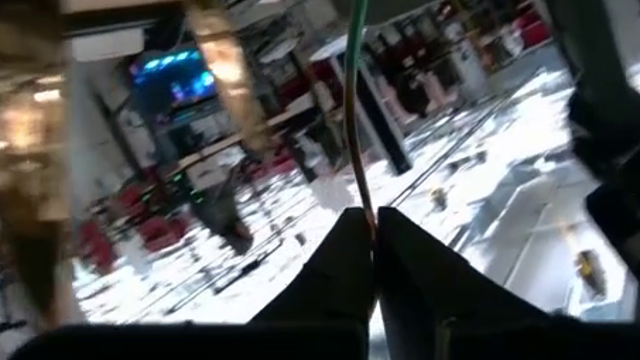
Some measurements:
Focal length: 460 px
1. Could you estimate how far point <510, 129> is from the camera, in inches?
192.6
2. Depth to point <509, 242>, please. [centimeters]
451.2
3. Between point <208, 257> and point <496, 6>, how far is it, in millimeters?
3741
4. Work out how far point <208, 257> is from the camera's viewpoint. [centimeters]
421.6
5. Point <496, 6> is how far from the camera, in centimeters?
452.4
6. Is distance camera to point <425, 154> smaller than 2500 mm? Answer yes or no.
no
